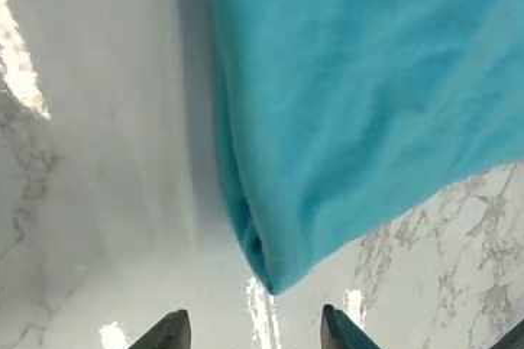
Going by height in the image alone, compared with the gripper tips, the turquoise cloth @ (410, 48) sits higher.
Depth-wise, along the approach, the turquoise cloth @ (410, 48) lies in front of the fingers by 8.2 centimetres.
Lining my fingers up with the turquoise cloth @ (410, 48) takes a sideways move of 4.9 centimetres to the right.
